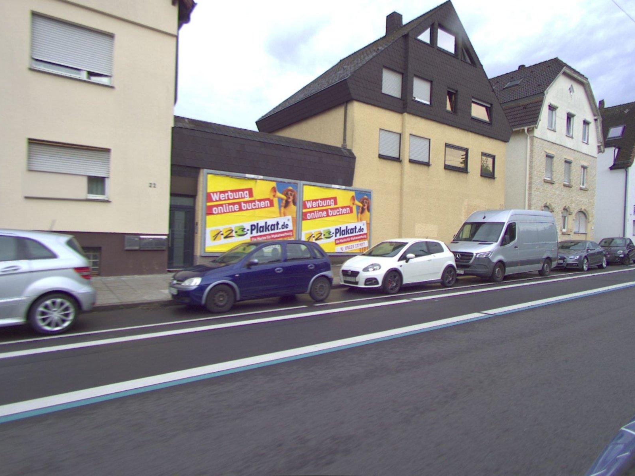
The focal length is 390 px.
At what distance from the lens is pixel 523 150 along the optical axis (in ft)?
84.6

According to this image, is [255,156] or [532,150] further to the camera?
[532,150]

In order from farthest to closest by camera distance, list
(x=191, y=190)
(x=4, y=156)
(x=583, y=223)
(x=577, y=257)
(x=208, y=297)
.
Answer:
(x=583, y=223)
(x=577, y=257)
(x=191, y=190)
(x=4, y=156)
(x=208, y=297)

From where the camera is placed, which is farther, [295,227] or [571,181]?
[571,181]

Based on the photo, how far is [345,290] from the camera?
11032mm

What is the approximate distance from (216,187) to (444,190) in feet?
39.0

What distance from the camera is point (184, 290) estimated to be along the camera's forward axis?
771cm

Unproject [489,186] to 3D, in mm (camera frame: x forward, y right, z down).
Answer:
(22146, 9688, -2775)

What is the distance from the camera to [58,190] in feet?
35.3

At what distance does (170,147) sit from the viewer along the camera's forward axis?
12.2m

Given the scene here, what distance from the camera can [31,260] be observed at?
19.4 feet

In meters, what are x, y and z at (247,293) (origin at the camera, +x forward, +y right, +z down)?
(8.17, -1.45, 1.11)

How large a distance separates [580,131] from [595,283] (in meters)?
20.8

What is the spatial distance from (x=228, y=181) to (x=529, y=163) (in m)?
20.7

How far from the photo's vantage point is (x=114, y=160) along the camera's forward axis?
37.3 ft

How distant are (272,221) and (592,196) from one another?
27.7 m

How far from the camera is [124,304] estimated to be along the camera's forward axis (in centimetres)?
830

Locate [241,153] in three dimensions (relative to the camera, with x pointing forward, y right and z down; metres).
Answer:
(13.80, -2.68, -2.85)

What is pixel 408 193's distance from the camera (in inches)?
729

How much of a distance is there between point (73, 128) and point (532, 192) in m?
25.1

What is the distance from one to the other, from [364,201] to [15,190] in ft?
39.8

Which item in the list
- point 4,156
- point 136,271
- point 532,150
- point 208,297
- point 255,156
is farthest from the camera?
point 532,150

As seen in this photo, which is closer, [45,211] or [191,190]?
[45,211]
